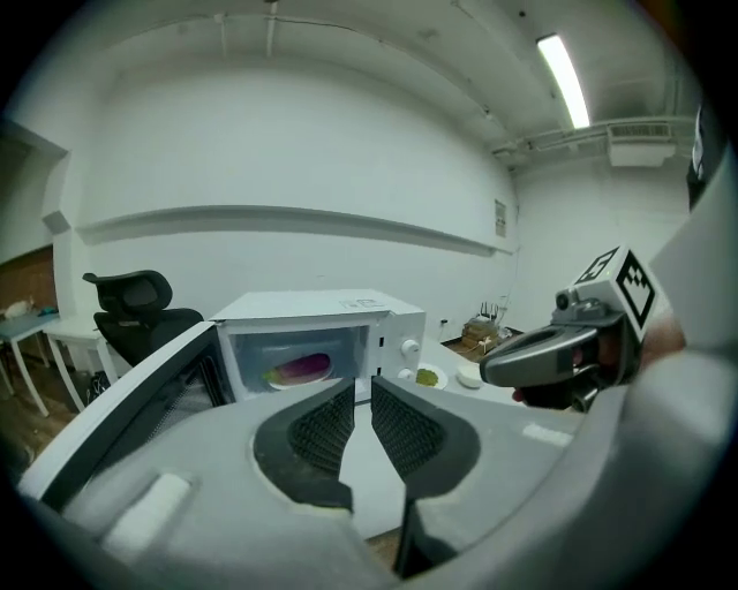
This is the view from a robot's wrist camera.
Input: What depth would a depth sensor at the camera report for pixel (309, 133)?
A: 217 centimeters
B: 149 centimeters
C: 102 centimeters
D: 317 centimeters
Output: C: 102 centimeters
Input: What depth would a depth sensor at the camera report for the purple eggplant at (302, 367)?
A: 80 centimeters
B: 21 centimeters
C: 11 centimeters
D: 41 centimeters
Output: D: 41 centimeters
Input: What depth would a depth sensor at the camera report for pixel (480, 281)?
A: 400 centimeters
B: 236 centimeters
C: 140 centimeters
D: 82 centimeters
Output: B: 236 centimeters
